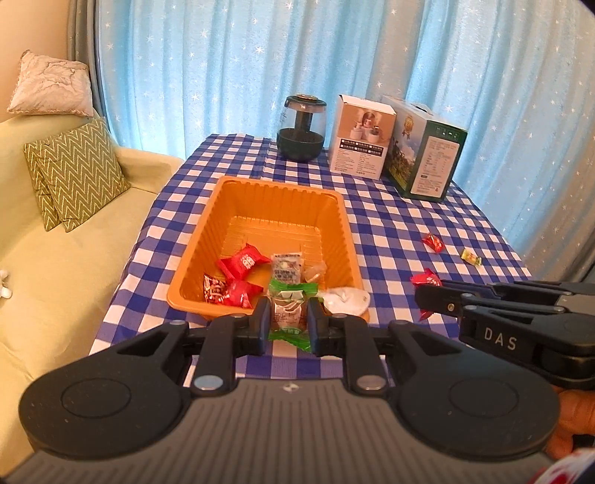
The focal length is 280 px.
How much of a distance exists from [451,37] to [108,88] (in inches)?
57.04

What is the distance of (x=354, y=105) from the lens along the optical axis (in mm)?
587

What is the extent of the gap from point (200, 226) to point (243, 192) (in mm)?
132

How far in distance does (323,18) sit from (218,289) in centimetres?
86.4

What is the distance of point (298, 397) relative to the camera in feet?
0.183

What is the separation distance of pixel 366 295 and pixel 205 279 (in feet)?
0.646

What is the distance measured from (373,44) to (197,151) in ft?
2.185

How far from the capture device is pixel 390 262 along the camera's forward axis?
453 millimetres

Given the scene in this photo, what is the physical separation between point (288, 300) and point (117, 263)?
0.858m

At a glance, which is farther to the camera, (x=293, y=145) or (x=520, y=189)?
(x=520, y=189)

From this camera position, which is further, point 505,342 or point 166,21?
point 166,21

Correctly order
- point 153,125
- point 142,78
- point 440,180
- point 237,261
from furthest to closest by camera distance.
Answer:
1. point 153,125
2. point 142,78
3. point 440,180
4. point 237,261

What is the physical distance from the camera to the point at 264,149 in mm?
747

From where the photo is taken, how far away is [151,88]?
0.999m

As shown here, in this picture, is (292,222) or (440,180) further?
(440,180)

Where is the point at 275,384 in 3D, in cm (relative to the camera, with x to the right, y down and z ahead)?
(-0.3, 3.5, 6.0)

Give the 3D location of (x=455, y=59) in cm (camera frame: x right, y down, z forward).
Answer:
(52.3, -55.9, 63.0)

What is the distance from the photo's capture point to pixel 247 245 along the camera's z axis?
403 mm

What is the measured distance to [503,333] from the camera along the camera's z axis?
0.099 m

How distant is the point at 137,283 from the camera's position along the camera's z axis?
1.122ft

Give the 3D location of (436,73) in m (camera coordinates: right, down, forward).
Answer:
(0.483, -0.534, 0.711)

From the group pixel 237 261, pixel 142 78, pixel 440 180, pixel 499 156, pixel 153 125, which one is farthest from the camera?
pixel 153 125

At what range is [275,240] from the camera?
0.456 m
